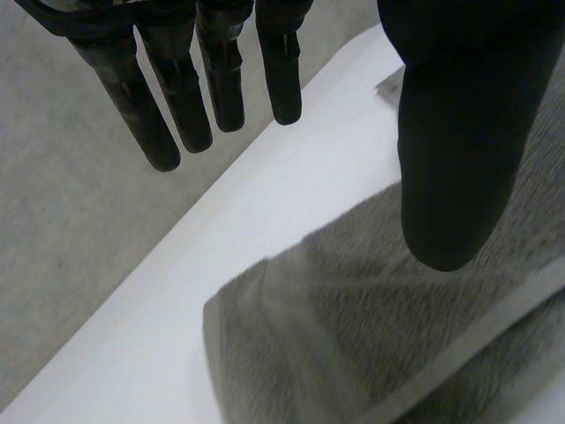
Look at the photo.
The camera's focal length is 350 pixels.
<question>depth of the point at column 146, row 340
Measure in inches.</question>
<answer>About 16.7in.</answer>
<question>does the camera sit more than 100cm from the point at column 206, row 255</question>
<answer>No.</answer>
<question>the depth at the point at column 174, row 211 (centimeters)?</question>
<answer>About 69.7cm.</answer>
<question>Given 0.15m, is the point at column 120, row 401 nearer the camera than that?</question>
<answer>No.</answer>
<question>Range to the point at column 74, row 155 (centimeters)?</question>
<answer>About 59.8cm.</answer>
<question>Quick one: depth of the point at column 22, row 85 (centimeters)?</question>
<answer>About 55.4cm.</answer>
